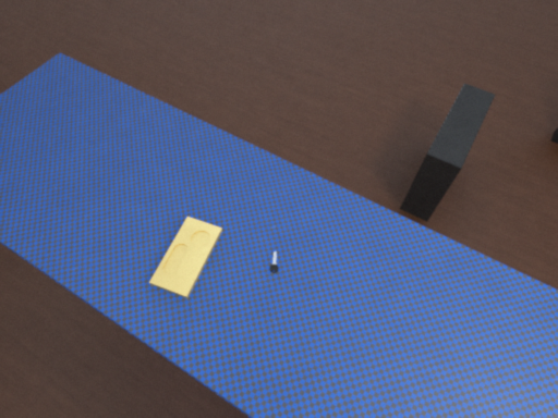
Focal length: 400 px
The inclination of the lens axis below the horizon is 58°.
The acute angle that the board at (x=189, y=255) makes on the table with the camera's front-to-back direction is 20°.
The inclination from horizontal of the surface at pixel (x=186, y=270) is 1°.
